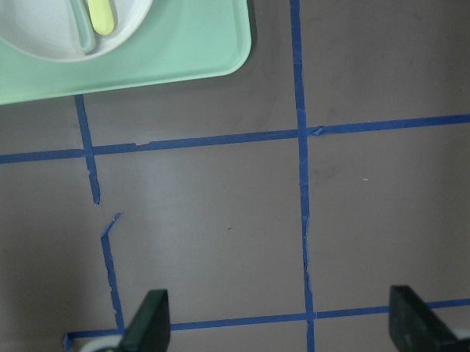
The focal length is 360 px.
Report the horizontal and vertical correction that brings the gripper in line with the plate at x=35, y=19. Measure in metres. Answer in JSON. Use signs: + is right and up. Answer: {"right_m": -0.236, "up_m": 0.186}
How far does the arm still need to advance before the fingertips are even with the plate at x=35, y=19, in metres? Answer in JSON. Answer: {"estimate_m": 0.231}
